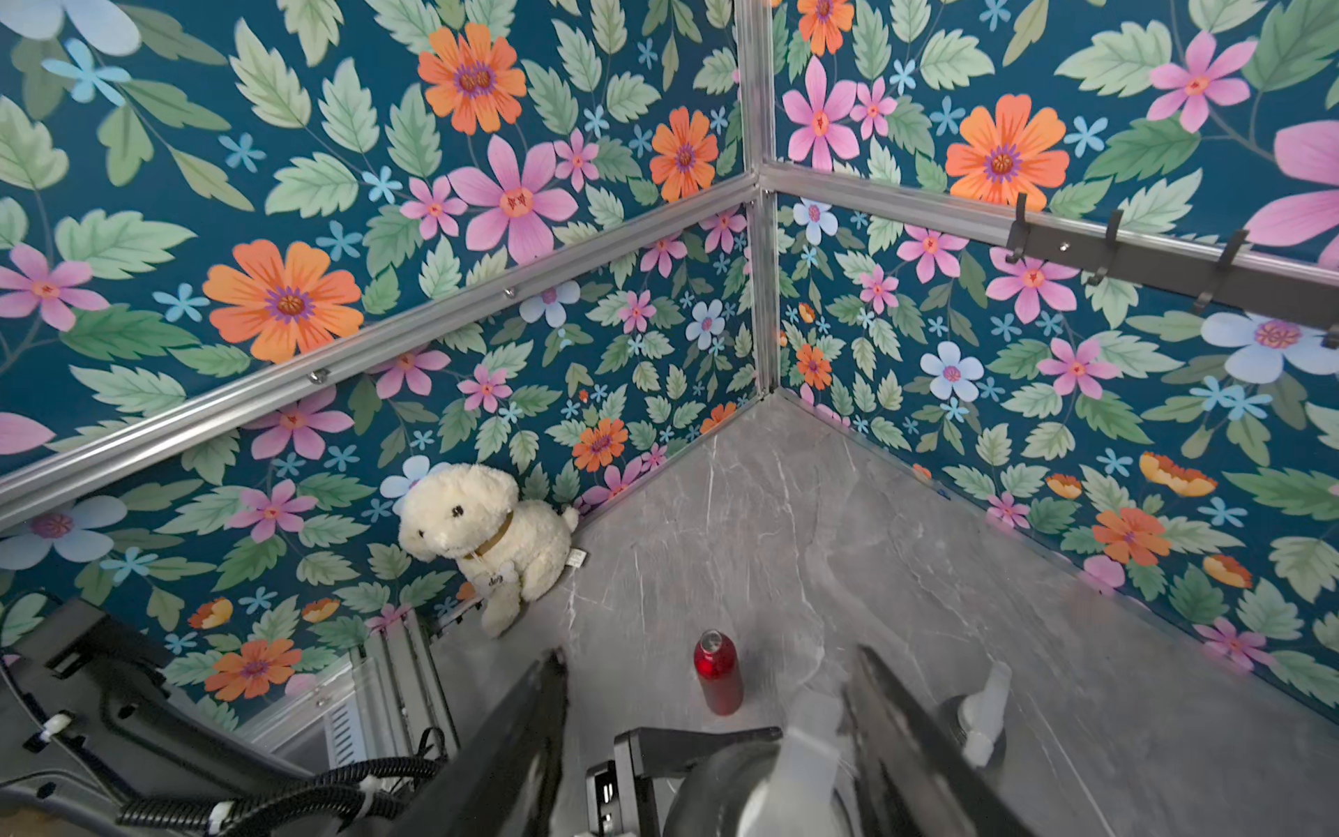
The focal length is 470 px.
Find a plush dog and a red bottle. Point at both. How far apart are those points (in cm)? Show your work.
Plush dog: at (485, 536), depth ≈ 62.3 cm
Red bottle: at (717, 674), depth ≈ 49.7 cm
Difference across the image ≈ 31.8 cm
Depth difference = 62.3 - 49.7 = 12.6 cm
Distance = √(difference across the image² + depth difference²) = √(31.8² + 12.6²) = 34.2 cm
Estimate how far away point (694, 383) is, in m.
0.879
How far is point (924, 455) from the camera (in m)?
0.749
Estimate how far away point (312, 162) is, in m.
0.435
